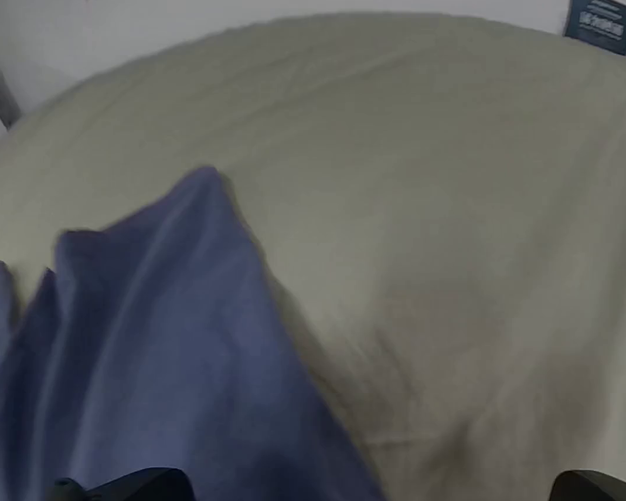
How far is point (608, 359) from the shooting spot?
0.342ft

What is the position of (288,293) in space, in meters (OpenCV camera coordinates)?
(-0.012, 0.021, 0.163)

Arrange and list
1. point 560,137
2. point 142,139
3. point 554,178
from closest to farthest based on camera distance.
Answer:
point 554,178 < point 560,137 < point 142,139

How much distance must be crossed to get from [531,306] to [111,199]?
0.322m

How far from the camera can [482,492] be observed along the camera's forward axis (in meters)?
0.090

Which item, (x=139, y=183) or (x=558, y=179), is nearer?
(x=558, y=179)

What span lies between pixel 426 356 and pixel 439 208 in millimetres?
89

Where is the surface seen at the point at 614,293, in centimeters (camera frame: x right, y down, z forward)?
(15.4, 1.4, 12.2)

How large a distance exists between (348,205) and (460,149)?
0.093 meters

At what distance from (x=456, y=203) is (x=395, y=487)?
0.495 feet

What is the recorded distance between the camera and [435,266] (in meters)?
0.155

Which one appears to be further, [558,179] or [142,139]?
[142,139]

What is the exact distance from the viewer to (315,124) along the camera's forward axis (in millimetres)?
264

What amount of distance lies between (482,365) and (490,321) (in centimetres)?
2.2

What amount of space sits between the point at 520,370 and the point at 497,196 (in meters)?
0.107

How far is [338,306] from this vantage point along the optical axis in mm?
152

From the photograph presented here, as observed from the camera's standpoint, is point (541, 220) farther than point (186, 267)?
No

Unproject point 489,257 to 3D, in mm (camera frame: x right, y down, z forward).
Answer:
(88, 1, 152)

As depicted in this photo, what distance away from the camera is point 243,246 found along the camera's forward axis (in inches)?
7.58

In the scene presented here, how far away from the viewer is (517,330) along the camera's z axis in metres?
0.125

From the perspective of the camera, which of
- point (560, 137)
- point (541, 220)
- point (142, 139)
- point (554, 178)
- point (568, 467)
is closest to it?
point (568, 467)

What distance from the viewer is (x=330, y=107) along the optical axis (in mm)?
281

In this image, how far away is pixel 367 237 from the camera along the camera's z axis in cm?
17.5
